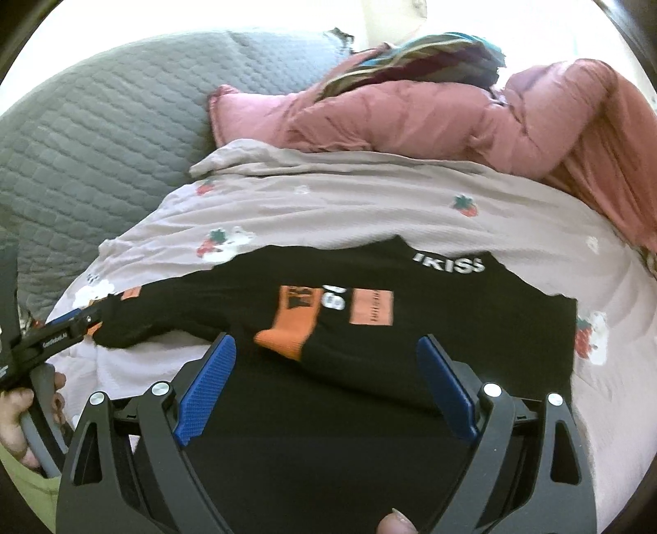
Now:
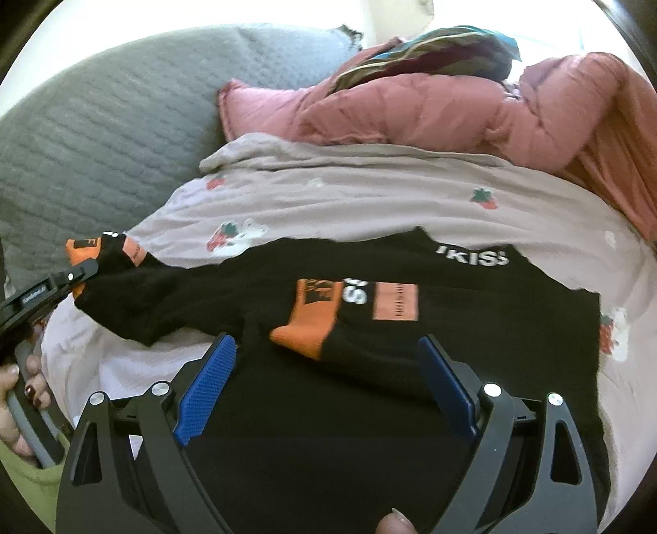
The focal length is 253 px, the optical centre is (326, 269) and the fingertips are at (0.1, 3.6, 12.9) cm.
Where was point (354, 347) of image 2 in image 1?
[332, 350]
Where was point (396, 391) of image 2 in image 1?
[370, 391]
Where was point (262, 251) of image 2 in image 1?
[249, 258]
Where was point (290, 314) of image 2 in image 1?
[273, 318]
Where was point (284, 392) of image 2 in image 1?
[268, 390]
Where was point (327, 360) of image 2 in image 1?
[307, 362]
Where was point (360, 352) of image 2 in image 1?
[336, 355]
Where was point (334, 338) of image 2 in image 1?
[314, 342]
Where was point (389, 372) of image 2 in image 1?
[363, 373]
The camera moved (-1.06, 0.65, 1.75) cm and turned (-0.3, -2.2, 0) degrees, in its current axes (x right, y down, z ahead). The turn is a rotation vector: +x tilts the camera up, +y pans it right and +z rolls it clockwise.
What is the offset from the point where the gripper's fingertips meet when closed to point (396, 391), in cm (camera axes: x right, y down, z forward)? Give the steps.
Match in image 1: (370, 391)
Lens distortion: too large to triangulate
Depth by eye ≈ 17.0 cm
Right of the camera ≈ 5.3 cm
Down from the camera ≈ 9.2 cm
From the fingertips = (right, down, depth) - fingertips = (5.3, 9.2, 17.0) - (0.1, 3.6, 12.9) = (5.2, 5.6, 4.1) cm
Is that point where the fingertips would close? no
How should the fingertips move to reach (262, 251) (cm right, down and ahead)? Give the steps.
Match in image 1: (249, 258)
Lens distortion: small
Corrected for the turn = (249, 258) rotated by (0.3, 2.2, 0) degrees = (259, 257)
Disparity in y = 257 - 251 = 6 px, too small to triangulate
Depth by eye ≈ 31.9 cm
Right of the camera ≈ -8.3 cm
Down from the camera ≈ -2.4 cm
From the fingertips = (right, down, depth) - fingertips = (-8.3, -2.4, 31.9) - (0.1, 3.6, 12.9) = (-8.4, -6.0, 19.0) cm
Is that point where the fingertips would close? no
